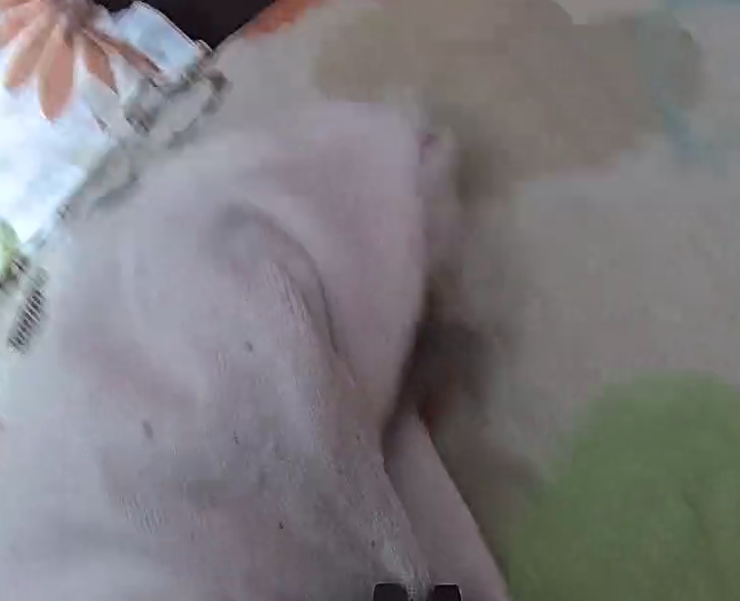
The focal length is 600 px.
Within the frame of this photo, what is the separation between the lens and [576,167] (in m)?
0.174

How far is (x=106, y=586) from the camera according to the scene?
0.569 feet

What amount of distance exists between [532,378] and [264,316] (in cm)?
7.0

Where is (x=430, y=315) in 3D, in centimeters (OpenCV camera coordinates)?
(1.7, 0.4, 17.3)

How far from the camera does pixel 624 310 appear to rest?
0.139m

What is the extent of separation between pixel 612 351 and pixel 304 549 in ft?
0.282

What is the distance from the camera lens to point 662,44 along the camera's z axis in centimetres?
18.3

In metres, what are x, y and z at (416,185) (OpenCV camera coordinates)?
(0.013, -0.033, 0.171)

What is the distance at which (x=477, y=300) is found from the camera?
166 mm

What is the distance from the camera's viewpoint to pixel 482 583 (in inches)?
4.42

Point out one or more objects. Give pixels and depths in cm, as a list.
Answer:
- pale pink cloth [240, 400]: 15.1 cm

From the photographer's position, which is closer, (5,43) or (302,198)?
(302,198)

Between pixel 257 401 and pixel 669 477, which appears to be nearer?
pixel 669 477

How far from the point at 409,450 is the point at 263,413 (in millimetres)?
37

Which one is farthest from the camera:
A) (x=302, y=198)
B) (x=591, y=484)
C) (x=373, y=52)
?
(x=373, y=52)

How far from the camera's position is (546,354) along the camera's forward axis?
0.144m

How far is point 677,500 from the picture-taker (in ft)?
0.345

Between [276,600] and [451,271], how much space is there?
104mm
